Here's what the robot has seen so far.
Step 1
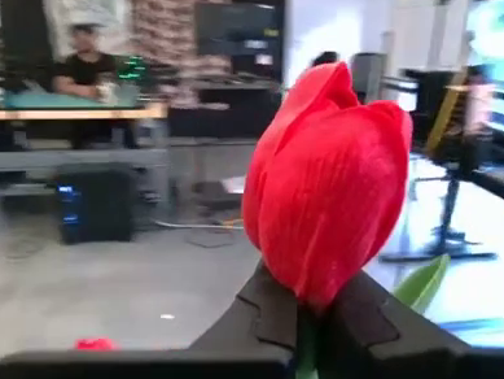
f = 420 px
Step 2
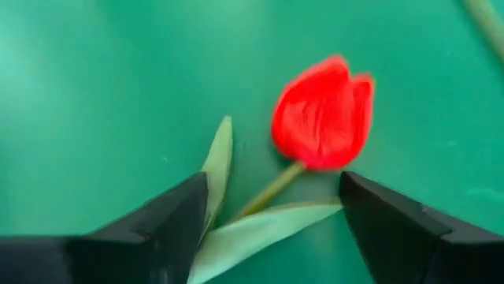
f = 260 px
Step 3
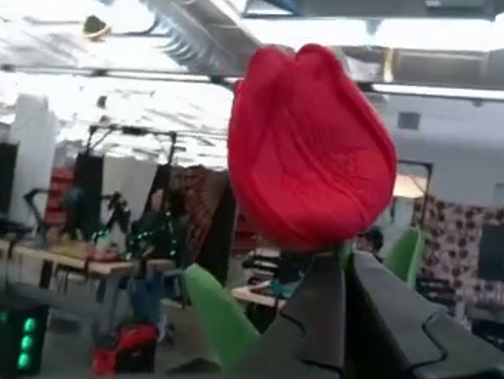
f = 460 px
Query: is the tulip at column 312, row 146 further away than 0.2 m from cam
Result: no
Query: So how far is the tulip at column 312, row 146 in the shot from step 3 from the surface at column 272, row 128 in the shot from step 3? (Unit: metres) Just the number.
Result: 0.01
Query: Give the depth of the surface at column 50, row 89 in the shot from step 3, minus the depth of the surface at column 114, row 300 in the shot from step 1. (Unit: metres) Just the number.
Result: 2.74
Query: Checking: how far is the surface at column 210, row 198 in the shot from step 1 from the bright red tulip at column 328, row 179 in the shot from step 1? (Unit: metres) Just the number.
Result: 3.09
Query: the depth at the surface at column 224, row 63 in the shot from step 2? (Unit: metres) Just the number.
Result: 0.14
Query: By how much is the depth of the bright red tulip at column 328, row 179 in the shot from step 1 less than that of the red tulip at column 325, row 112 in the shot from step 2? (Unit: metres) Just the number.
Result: 0.03
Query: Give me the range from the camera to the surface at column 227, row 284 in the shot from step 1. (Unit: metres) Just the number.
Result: 2.31
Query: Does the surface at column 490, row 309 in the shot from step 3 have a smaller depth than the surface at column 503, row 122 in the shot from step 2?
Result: no
